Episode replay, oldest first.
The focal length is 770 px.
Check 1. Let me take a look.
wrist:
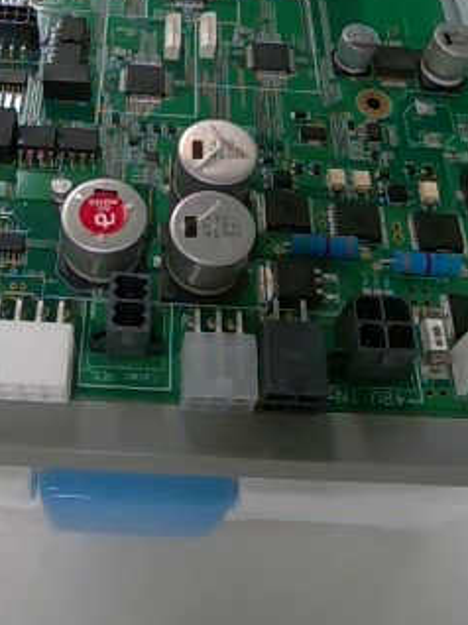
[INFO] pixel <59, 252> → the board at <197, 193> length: 3.3 centimeters
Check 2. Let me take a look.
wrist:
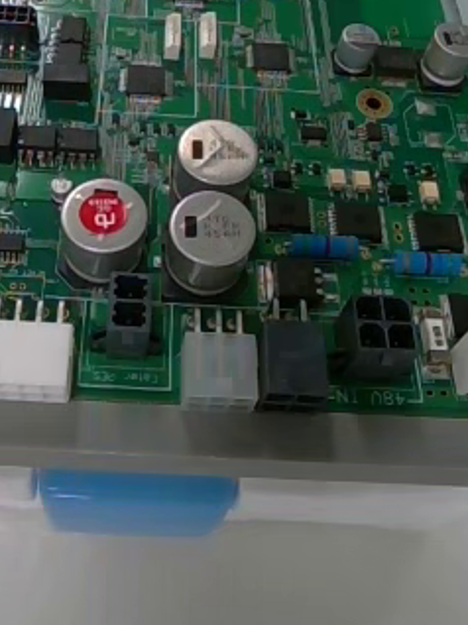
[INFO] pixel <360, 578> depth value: 30.5 centimeters
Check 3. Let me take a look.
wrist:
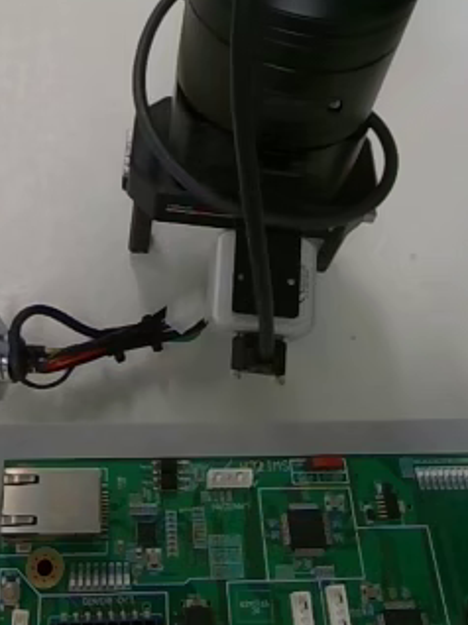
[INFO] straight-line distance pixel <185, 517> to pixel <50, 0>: 41.4 centimeters
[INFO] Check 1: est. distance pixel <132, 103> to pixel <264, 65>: 3.7 centimeters
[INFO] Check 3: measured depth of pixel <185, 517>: 21.8 centimeters
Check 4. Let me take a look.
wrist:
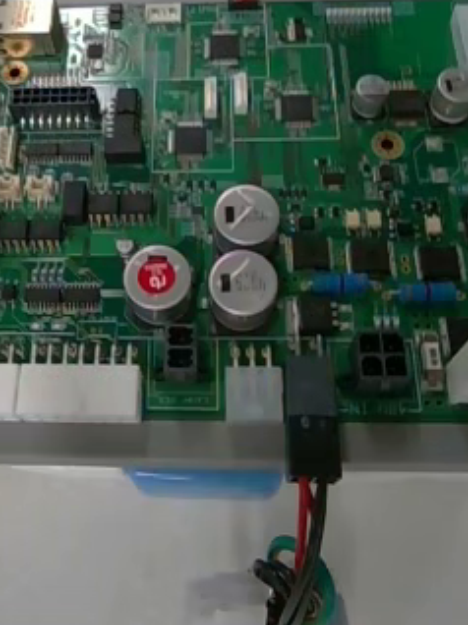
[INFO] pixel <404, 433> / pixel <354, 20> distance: 13.4 centimeters
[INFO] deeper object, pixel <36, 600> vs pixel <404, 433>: pixel <36, 600>
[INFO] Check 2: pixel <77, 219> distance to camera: 15.5 centimeters
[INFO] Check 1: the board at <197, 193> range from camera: 16.1 centimeters
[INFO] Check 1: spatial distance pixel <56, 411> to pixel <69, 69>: 8.5 centimeters
